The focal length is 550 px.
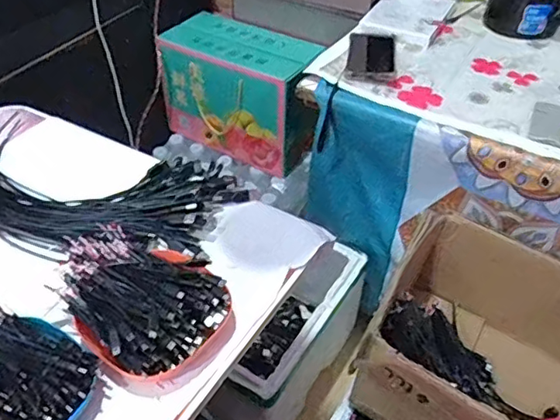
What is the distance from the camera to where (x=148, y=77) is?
3.831 ft

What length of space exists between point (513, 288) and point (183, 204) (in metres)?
0.534

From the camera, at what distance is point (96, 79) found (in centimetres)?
102.6

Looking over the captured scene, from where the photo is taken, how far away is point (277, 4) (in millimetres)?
1138

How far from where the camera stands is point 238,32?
114.7 cm

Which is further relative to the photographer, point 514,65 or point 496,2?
point 496,2

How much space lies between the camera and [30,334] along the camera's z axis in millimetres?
509

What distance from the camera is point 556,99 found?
0.861 meters

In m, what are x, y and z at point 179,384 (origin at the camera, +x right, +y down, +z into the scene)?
(-0.094, 0.164, 0.514)

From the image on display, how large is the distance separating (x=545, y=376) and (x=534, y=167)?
0.335m

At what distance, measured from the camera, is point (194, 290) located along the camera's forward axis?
0.523 metres

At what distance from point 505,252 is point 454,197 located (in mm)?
110

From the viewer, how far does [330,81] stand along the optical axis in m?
0.867

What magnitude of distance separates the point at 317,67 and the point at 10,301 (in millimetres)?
573

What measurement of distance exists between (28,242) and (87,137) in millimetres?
225

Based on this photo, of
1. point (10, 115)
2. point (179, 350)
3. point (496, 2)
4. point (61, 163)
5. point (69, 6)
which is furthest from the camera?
point (496, 2)

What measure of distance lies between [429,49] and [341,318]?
1.702 feet

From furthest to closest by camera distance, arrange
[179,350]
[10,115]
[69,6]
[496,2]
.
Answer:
[496,2] > [69,6] > [10,115] > [179,350]

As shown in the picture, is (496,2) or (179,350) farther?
(496,2)

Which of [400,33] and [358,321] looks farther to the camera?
[358,321]

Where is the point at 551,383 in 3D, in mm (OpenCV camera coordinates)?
(408, 262, 854)

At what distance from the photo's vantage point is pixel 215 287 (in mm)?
537

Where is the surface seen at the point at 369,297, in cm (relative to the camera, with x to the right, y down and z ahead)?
(17.3, 17.0, 108.6)
